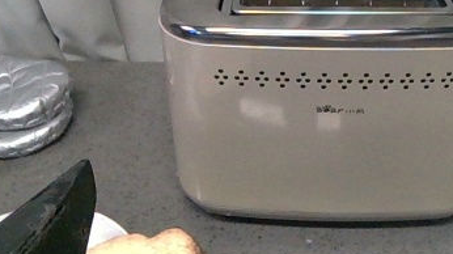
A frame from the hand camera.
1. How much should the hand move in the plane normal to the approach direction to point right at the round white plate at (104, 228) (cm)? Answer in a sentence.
The alignment correction needed for the round white plate at (104, 228) in gripper coordinates is 12.8 centimetres to the left and 24.9 centimetres down.
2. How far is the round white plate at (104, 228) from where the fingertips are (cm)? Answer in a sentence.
From the end effector fingertips to the round white plate at (104, 228) it is 34.8 centimetres.
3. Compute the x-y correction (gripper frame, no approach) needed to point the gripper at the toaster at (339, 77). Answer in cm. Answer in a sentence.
The in-plane displacement from the gripper axis to the toaster at (339, 77) amounts to 4.3 centimetres to the right and 10.6 centimetres down.
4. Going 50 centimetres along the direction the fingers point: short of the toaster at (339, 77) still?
No.
